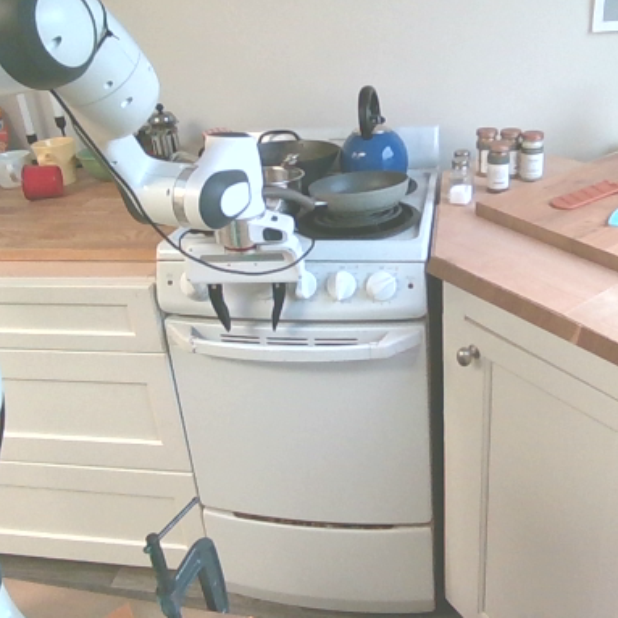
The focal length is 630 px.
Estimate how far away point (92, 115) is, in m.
0.71
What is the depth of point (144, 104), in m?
0.73
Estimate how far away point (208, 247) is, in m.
1.04
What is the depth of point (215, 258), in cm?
105.0
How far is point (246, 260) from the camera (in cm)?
104.7
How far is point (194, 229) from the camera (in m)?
1.04
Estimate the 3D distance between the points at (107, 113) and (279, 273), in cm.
42.7
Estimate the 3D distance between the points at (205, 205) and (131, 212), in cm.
13.5
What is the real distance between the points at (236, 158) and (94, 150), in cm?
20.0
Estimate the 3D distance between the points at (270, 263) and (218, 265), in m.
0.09
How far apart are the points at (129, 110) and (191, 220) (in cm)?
22.5
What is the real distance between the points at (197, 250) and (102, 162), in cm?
23.8
